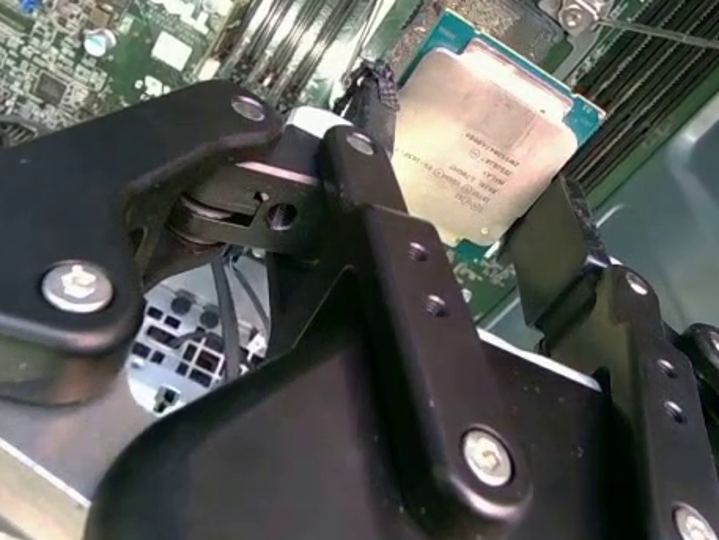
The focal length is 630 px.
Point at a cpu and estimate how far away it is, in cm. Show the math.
Position in the image: (490, 142)
Edge pixels: (400, 91), (542, 189)
Size in the image = √((542 - 400)² + (189 - 91)²) = 173 px
True size ≈ 4.4 cm
Depth = focal length · true size / size in the image = 630 · 4.4 / 173 = 16.0 cm
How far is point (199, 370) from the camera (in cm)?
31.2
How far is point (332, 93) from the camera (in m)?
0.253
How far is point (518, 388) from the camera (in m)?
0.086
